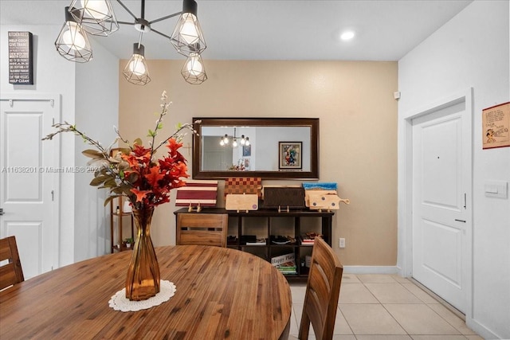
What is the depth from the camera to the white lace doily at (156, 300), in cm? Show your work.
Edges: (108, 304), (176, 289)
Real span parallel to the image plane ≈ 28.5 cm
Span in the image = sqrt((176 - 108)^2 + (304 - 289)^2) = 70 px
Focal length ≈ 240 px
Distance = focal length * real span / span in the image = 240 * 28.5 / 70 = 97.7 cm
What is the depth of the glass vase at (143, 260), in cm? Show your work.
Edges: (143, 208), (143, 300)
Real span parallel to the image plane ≈ 38.4 cm
Span in the image = 300 - 208 = 92 px
Distance = focal length * real span / span in the image = 240 * 38.4 / 92 = 100.2 cm
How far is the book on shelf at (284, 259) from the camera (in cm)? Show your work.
Edges: (271, 262), (294, 256)
Real span parallel to the image plane ≈ 29.5 cm
Span in the image = sqrt((294 - 271)^2 + (262 - 256)^2) = 24 px
Distance = focal length * real span / span in the image = 240 * 29.5 / 24 = 295.0 cm
